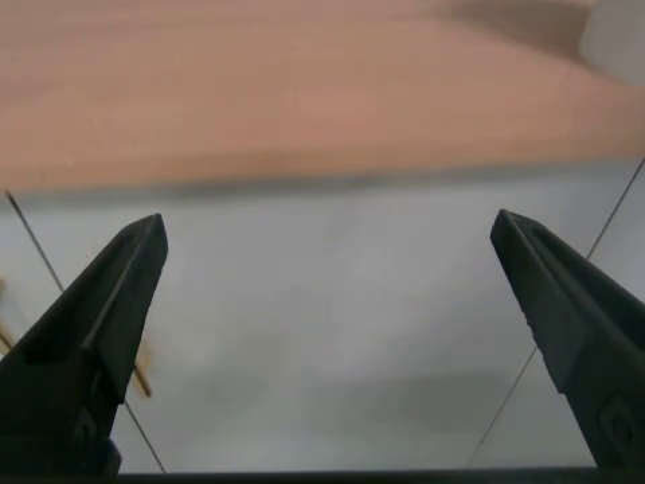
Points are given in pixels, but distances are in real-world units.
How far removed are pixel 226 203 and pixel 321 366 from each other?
204 mm

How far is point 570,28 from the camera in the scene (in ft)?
1.14

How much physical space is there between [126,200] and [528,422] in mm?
527

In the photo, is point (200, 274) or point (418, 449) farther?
point (418, 449)

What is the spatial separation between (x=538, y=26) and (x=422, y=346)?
0.27m

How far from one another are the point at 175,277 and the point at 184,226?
4.9 centimetres

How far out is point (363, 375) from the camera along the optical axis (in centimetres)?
41.0

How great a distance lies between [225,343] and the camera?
35.0 centimetres

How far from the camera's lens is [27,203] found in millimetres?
235

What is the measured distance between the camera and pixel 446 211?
27.7 centimetres

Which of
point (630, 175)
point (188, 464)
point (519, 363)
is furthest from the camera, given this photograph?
point (188, 464)

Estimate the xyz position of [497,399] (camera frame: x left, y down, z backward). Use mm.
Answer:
(-188, 170, -476)

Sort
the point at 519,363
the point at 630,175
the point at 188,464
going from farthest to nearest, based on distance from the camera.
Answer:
the point at 188,464 > the point at 519,363 > the point at 630,175

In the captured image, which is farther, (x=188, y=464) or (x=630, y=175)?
(x=188, y=464)

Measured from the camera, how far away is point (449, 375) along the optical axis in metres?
0.42

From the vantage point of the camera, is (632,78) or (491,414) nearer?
(632,78)

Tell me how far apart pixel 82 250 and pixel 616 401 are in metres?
0.28

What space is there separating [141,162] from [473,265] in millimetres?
222

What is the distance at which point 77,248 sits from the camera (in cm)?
26.4

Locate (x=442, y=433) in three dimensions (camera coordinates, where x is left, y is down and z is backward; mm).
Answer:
(-148, 236, -543)

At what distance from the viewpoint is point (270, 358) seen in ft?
1.22

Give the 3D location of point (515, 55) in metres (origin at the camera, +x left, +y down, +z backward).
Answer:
(-0.136, -0.132, -0.316)

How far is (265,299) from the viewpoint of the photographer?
12.22 inches
